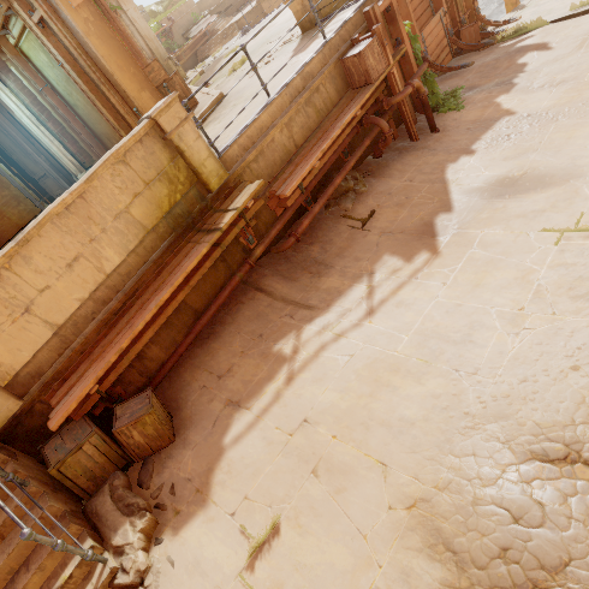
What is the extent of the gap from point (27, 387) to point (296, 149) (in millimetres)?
6228

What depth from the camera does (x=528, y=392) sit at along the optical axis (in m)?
3.99

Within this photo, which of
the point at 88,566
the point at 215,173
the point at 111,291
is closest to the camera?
the point at 88,566

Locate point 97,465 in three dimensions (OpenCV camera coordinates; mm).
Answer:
(-2585, 2253, 4762)

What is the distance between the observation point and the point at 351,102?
27.0ft

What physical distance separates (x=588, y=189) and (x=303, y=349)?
4.96 m

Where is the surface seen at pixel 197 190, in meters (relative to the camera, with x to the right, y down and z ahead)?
(-1.66, -1.74, 6.51)

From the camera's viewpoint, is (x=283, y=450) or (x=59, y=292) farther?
(x=59, y=292)

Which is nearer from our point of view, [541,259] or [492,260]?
[541,259]

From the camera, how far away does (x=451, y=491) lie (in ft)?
11.5

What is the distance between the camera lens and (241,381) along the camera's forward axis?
5.54 metres

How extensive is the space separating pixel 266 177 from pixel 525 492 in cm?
616

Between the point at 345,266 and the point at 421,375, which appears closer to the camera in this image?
the point at 421,375

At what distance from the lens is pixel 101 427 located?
17.7 ft

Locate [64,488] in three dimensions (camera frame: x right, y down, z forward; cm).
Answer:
(-305, 257, 475)

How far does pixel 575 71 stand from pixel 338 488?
10824 mm

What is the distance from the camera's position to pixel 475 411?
4042 millimetres

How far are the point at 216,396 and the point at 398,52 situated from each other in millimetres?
8118

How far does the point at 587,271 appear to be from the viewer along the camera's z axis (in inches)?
197

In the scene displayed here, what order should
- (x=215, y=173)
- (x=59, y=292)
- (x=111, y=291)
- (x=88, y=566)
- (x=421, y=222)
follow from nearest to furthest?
(x=88, y=566) < (x=59, y=292) < (x=111, y=291) < (x=215, y=173) < (x=421, y=222)

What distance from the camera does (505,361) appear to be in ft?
14.5

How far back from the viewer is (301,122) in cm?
784

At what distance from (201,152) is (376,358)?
433 cm
